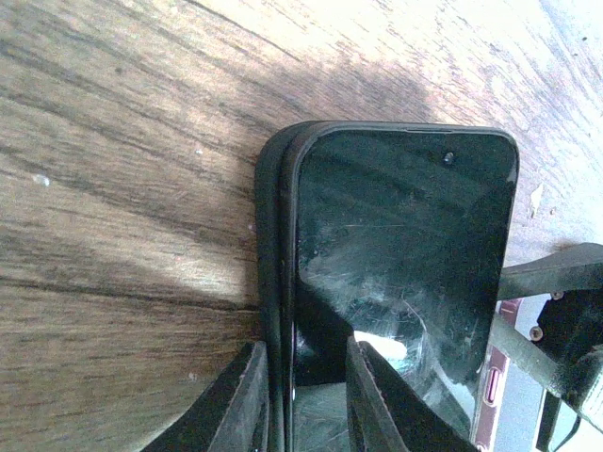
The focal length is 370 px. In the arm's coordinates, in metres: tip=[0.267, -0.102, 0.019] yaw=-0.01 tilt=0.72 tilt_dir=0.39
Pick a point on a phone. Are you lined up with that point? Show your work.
Phone: at (383, 217)
Where the gripper would land if lowered vertically: (307, 363)
Error right in the picture ~ 0.020 m
Error up in the picture ~ 0.036 m
Picture right, in the arm's axes = (cos(yaw), sin(yaw)) = (cos(-0.01), sin(-0.01)) = (1.000, -0.010)
Picture up, in the arm's axes = (-sin(yaw), cos(yaw)) = (0.010, 1.000)
Move = error right * picture right + error up * picture up = 0.020 * (1.000, -0.010) + 0.036 * (0.010, 1.000) = (0.020, 0.036) m
New position = tip + move = (0.267, -0.102) + (0.020, 0.036) = (0.287, -0.066) m
Distance to move = sqrt(0.020**2 + 0.036**2) = 0.041 m
Lined up (within 0.02 m)? 0.041 >= 0.02, so no
